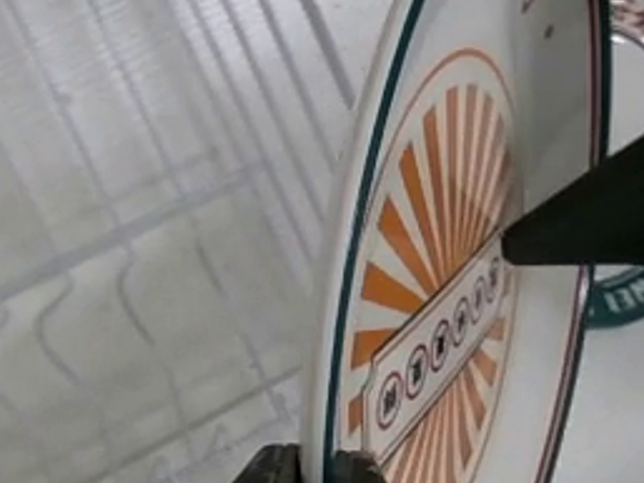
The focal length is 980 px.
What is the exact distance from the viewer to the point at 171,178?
18.04 inches

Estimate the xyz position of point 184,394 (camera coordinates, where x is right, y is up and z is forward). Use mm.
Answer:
(-65, -72, 460)

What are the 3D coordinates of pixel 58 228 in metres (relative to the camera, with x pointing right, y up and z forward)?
(-0.117, 0.005, 0.443)

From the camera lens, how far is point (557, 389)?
10.13 inches

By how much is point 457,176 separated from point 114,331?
28.2 cm

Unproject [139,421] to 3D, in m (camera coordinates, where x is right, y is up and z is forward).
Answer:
(-0.085, -0.084, 0.453)

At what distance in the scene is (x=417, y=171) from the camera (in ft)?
0.59

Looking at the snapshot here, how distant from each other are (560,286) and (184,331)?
0.24m

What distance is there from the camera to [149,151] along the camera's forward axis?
45.5 cm

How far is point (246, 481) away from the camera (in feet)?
0.41

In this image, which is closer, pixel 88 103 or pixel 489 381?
pixel 489 381

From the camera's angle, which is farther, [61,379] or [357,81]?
[357,81]

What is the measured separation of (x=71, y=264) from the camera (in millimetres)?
444

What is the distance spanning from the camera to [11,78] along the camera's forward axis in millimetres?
438

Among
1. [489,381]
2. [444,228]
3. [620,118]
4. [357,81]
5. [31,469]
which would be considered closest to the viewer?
[444,228]

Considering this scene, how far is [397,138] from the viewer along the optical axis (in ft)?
0.56

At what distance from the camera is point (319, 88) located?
48.0 cm

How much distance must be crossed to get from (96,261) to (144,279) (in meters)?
0.02

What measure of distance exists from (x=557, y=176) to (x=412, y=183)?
0.08 meters

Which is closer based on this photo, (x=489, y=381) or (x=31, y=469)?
(x=489, y=381)

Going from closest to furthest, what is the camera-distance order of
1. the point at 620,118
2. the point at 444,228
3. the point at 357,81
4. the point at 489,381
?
1. the point at 444,228
2. the point at 489,381
3. the point at 357,81
4. the point at 620,118

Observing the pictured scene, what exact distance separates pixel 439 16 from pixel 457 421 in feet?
0.28

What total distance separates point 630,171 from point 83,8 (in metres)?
0.30
